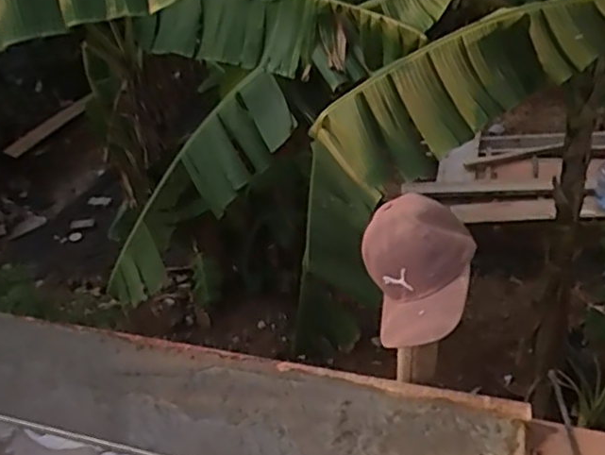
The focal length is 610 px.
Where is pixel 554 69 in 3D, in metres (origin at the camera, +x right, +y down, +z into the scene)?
(0.635, -0.399, 1.548)

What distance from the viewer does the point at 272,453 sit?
104.0 centimetres

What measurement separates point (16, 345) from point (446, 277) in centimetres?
99.5

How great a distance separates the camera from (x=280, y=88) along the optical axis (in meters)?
2.03

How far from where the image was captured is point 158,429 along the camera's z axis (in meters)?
1.09

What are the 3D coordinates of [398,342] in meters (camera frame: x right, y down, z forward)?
(0.142, 0.170, 0.906)

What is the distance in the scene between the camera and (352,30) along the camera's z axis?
6.344ft

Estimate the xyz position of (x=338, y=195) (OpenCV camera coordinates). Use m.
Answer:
(0.102, -0.090, 1.743)

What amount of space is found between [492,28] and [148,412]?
1.25 m

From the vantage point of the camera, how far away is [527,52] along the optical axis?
5.192 ft

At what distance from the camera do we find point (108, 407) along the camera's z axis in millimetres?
1164

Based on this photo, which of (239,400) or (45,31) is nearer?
(239,400)

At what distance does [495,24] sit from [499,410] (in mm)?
1007

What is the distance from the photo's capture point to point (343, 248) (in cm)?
191.3

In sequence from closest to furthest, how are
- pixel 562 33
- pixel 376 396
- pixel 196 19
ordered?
pixel 376 396 < pixel 562 33 < pixel 196 19

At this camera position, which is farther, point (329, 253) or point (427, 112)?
point (329, 253)

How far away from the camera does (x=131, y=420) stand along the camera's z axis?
1121 millimetres

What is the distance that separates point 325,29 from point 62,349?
129.8 cm

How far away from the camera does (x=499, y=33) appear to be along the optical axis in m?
1.59

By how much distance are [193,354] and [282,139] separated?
1008mm

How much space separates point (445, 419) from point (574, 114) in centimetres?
165.2

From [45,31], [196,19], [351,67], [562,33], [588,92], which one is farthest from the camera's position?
[196,19]

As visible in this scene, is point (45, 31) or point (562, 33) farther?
point (562, 33)
